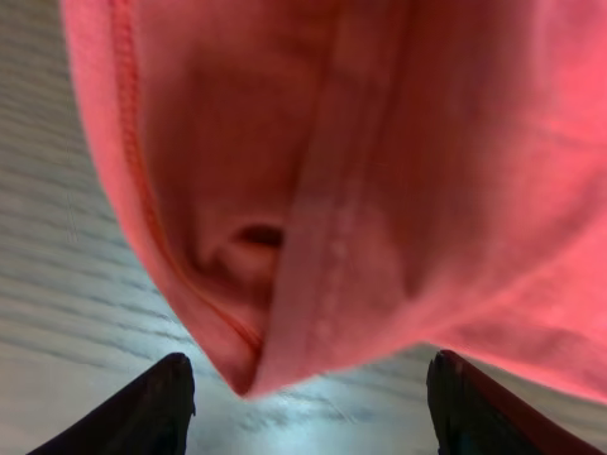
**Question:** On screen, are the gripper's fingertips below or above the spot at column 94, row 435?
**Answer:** above

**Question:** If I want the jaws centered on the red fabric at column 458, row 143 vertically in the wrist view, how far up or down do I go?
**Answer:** 4.2 cm up

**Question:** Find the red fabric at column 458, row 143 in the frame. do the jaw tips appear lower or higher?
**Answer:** lower

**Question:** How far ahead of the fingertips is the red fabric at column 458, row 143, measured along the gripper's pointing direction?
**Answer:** approx. 4.6 cm

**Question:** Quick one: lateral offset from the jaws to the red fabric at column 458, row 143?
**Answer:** 4.3 cm right

